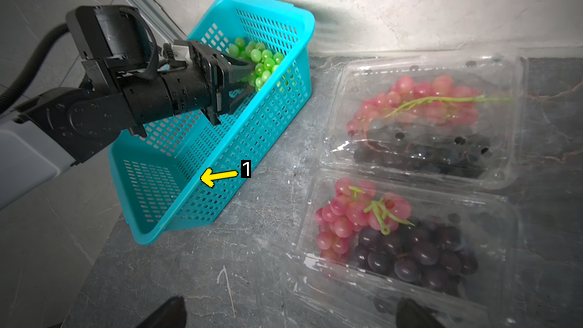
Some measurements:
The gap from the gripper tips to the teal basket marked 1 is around 0.228 m.
